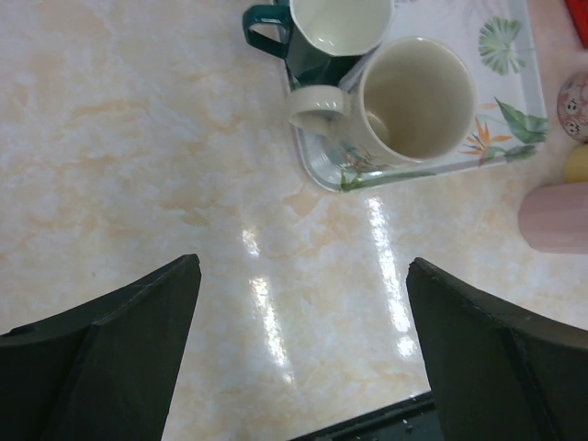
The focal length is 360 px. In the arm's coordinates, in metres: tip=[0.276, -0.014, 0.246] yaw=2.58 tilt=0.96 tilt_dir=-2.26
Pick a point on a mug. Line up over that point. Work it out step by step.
Mug: pixel (329, 34)
Spot straight below the gripper: (263, 256)
Offset right in the image ≈ 0.045 m
Offset up in the image ≈ 0.182 m
Image right, in the arm's axes = (cos(yaw), sin(yaw)) = (cos(2.58), sin(2.58)) = (-0.846, 0.533)
Image up, in the arm's axes = (-sin(yaw), cos(yaw)) = (-0.533, -0.846)
Move = offset right · image right + offset up · image up = 0.045 · (-0.846, 0.533) + 0.182 · (-0.533, -0.846) = (-0.135, -0.130) m
Target = tip + move = (0.276, -0.014) + (-0.135, -0.130) = (0.141, -0.144) m
Distance to move = √((-0.135)² + (-0.130)²) = 0.187 m
Lined up already (within 0.02 m)? 0.187 ≥ 0.02, so no
